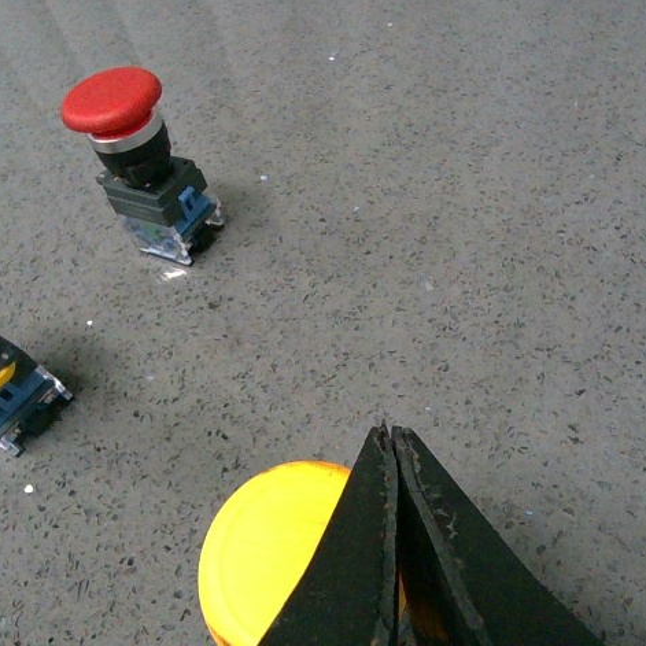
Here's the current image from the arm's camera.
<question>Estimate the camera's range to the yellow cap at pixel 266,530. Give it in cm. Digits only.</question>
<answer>9.2</answer>
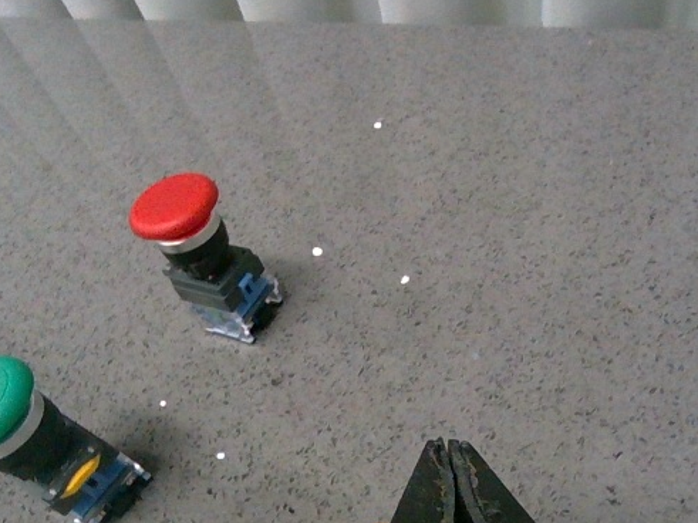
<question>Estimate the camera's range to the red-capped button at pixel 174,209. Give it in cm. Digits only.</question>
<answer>22.2</answer>
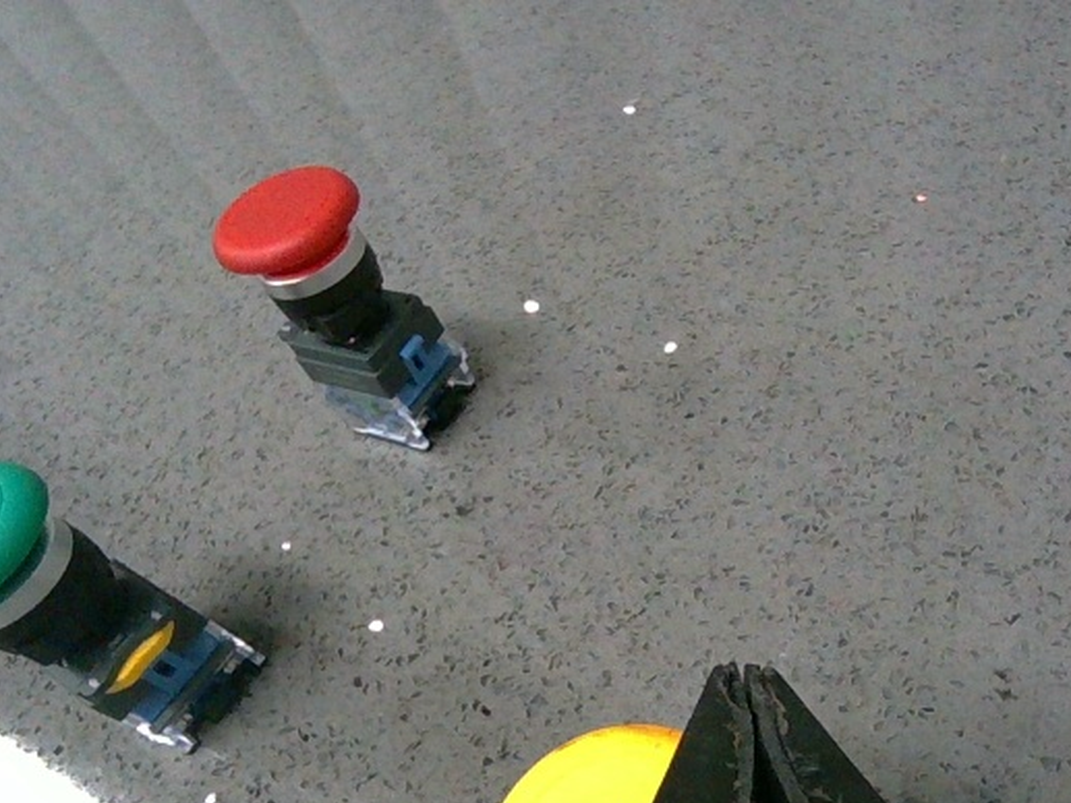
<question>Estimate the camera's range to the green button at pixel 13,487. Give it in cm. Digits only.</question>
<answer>15.6</answer>
